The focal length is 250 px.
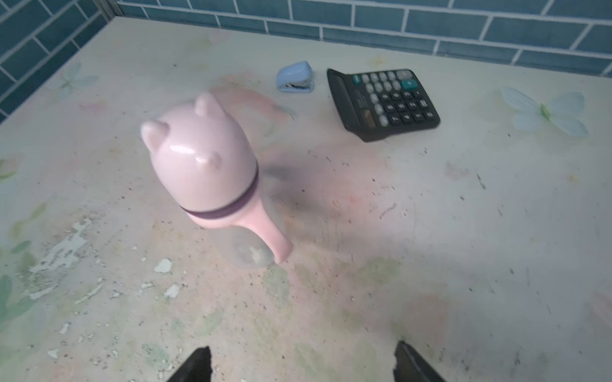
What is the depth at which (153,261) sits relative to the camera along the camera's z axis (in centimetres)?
31.1

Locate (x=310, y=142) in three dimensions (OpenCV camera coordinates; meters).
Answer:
(0.007, -0.066, 0.389)

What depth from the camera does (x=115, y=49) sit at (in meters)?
0.575

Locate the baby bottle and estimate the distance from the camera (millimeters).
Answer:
[205, 165], 158 millimeters

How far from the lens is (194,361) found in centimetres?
7.8

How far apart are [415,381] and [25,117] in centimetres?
73.2

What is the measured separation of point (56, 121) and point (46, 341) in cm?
38.3

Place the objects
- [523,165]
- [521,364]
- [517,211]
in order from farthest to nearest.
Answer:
[523,165]
[517,211]
[521,364]

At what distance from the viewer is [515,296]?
26.3 cm

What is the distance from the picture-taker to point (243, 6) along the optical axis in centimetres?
56.3

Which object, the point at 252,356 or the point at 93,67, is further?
the point at 93,67

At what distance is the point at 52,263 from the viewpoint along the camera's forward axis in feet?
1.049

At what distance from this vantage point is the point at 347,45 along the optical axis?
1.653 ft

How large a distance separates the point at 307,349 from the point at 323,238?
11.5 cm

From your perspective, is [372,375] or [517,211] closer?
[372,375]

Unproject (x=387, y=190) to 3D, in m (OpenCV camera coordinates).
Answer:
(0.106, 0.001, 0.337)

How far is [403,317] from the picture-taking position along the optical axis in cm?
25.9

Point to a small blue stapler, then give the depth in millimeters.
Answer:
[295,78], 430 millimeters

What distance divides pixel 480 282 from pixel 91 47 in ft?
2.783
